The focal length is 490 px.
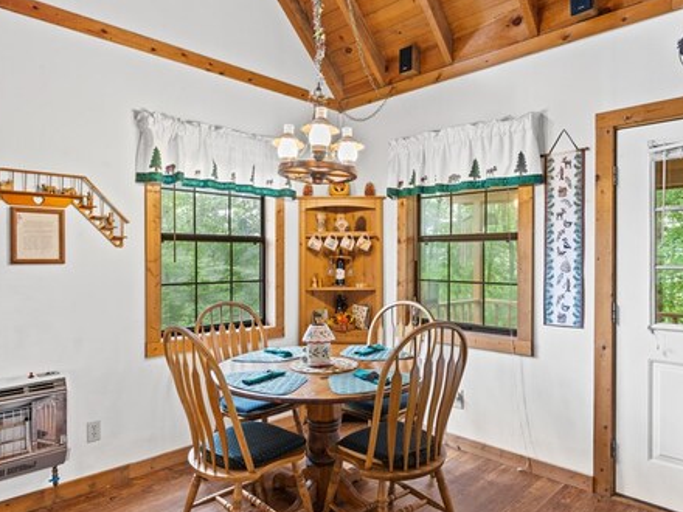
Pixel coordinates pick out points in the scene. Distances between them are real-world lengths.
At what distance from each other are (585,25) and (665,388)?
2176 millimetres

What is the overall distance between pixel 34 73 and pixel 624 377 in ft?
12.4

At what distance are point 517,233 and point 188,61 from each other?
259 centimetres

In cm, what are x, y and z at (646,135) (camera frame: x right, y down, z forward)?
(172, -68, 271)

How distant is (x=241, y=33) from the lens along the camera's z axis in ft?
12.5

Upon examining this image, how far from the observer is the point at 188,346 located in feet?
11.7

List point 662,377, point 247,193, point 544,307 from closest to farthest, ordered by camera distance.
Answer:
point 662,377 < point 544,307 < point 247,193

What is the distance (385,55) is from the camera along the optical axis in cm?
415

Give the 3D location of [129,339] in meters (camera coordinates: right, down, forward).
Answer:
(-1.35, 0.53, 3.13)

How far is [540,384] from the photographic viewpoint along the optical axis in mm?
3143

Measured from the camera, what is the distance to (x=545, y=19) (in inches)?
125

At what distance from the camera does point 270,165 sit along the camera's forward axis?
12.8 ft

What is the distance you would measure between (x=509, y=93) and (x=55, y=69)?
285cm

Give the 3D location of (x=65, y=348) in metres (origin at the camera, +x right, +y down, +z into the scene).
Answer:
(-1.60, 0.54, 2.87)

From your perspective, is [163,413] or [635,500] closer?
[635,500]

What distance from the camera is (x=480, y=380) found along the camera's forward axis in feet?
11.4

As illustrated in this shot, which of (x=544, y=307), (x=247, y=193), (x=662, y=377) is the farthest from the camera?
(x=247, y=193)

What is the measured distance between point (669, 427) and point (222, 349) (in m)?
2.65

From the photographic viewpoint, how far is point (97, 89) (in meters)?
3.00

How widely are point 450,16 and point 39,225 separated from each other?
3095mm

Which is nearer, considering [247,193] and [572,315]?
[572,315]

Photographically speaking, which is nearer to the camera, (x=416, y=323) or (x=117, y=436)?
(x=117, y=436)

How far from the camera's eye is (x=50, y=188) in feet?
9.15
